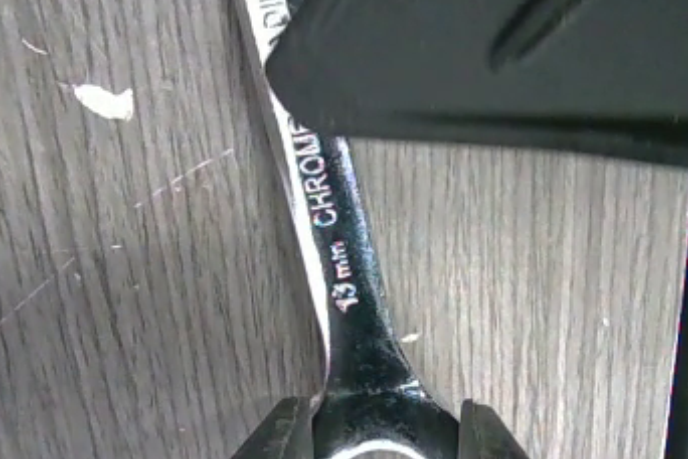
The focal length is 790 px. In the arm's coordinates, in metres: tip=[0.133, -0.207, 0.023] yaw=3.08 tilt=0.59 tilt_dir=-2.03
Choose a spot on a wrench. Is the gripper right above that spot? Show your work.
Wrench: pixel (377, 407)
Going straight down, the gripper lands at: (376, 418)
Error right in the image ≈ -0.001 m
Error up in the image ≈ 0.005 m
Image right, in the arm's axes = (cos(yaw), sin(yaw)) = (cos(3.08), sin(3.08)) = (-0.998, 0.062)
Image up, in the arm's axes = (-sin(yaw), cos(yaw)) = (-0.062, -0.998)
Move = error right × image right + error up × image up = -0.001 × (-0.998, 0.062) + 0.005 × (-0.062, -0.998) = (0.001, -0.005) m
Goal = tip + move = (0.133, -0.207) + (0.001, -0.005) = (0.134, -0.212) m
Distance to move = √(0.001² + (-0.005)²) = 0.005 m
Lined up (within 0.02 m)? 0.005 < 0.02, so yes
